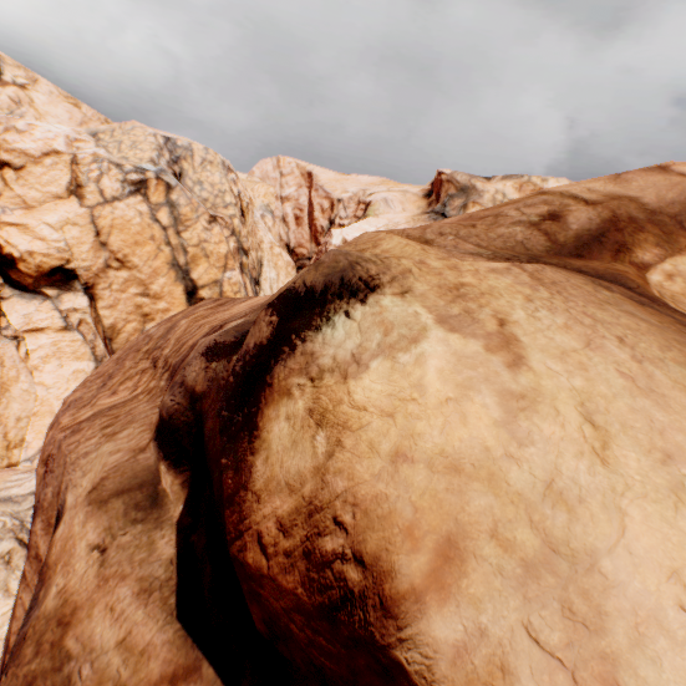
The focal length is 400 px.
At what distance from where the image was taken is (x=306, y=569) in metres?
1.49

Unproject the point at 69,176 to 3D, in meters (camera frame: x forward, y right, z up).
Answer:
(24.09, -16.45, 10.09)

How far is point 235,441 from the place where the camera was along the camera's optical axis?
2.19m

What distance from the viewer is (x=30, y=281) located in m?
22.8

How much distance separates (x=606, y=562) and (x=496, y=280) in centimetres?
176

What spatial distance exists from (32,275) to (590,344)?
28.0 m

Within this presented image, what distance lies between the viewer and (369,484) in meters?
1.52

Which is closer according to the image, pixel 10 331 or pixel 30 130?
pixel 10 331

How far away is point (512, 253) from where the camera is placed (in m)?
4.43

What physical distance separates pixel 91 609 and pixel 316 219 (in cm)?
4327

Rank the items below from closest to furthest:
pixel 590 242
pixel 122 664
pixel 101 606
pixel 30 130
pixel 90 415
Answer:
pixel 122 664, pixel 101 606, pixel 590 242, pixel 90 415, pixel 30 130

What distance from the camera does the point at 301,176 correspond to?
155 ft

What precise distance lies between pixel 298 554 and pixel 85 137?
33.1m

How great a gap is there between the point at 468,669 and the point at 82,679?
3.69m

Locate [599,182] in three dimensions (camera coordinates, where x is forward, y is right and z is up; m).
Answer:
(5.61, 3.75, 2.35)

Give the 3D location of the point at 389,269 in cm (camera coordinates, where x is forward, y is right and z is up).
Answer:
(249, 29, 47)

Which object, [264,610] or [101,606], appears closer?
[264,610]

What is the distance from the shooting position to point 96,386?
7728 millimetres

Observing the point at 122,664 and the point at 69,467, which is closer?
the point at 122,664

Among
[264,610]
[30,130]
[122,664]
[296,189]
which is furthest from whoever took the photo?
[296,189]

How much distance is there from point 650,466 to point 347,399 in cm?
117

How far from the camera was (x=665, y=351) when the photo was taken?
6.73 feet

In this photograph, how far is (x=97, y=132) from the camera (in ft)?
90.6
